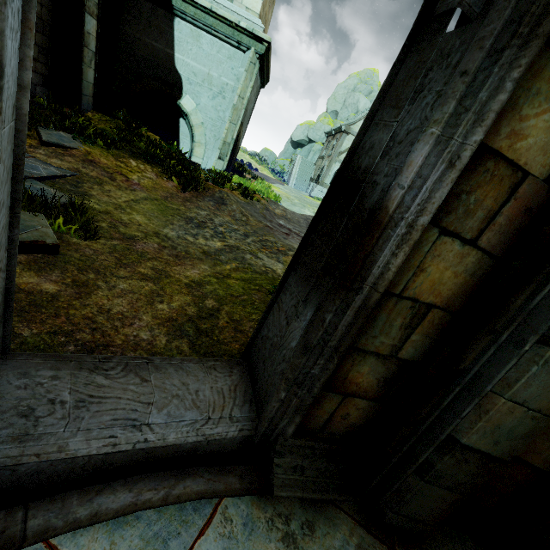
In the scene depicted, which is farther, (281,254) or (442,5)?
(281,254)

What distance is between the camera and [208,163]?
1084 centimetres

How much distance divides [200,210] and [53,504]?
251 inches

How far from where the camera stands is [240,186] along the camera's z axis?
34.4 ft

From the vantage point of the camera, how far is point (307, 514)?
1.81 metres

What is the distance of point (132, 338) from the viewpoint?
9.29ft

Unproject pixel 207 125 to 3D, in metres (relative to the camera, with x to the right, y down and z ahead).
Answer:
(-2.54, -5.65, 10.37)

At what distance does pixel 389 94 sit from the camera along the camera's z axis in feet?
5.15

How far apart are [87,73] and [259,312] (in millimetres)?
9054

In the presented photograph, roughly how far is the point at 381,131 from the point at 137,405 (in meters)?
2.18

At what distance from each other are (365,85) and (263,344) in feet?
163

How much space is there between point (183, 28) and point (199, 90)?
179cm

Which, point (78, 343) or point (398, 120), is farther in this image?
point (78, 343)

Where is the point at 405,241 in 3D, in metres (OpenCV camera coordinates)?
(0.65, -0.16, 1.37)

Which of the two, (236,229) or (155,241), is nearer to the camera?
(155,241)

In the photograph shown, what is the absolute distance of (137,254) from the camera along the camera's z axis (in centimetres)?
415

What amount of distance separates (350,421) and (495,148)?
1.87 metres

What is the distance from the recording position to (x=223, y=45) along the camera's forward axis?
945 centimetres

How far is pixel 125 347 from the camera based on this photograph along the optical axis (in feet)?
8.85

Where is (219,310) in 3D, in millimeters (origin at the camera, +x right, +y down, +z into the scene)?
(-758, 488, 3762)

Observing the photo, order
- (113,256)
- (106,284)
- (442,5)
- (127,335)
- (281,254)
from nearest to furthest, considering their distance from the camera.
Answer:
(442,5) < (127,335) < (106,284) < (113,256) < (281,254)

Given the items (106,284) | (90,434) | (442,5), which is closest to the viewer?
(442,5)

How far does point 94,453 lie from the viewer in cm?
143
